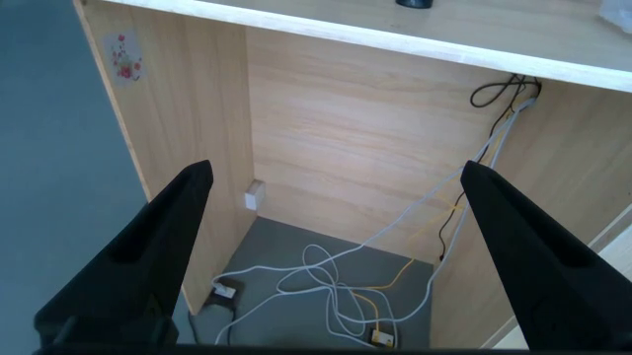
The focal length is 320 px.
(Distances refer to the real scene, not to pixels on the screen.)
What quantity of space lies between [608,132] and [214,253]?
3.354 ft

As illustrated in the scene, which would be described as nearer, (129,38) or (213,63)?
(129,38)

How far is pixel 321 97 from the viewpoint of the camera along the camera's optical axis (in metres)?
0.945

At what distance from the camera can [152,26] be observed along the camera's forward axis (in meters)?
0.585

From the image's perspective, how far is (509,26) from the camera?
412 millimetres

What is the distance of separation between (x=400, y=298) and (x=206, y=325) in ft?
2.143

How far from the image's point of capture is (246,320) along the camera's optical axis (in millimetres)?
1077

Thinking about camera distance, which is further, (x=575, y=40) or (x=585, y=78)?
(x=575, y=40)

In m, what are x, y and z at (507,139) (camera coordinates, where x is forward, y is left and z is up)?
(0.839, -0.493, 0.111)

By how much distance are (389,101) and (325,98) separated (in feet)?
0.596

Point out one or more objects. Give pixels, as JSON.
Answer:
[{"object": "cables", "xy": [326, 286]}]

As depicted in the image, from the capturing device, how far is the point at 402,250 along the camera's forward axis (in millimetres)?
1252

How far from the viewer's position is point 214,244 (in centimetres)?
106.4

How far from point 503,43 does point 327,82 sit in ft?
1.979

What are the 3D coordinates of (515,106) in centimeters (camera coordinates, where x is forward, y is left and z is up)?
(79.5, -48.9, 18.7)

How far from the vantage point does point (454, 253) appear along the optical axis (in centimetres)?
102.4

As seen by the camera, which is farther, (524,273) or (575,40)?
(575,40)

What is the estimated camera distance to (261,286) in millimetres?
1156
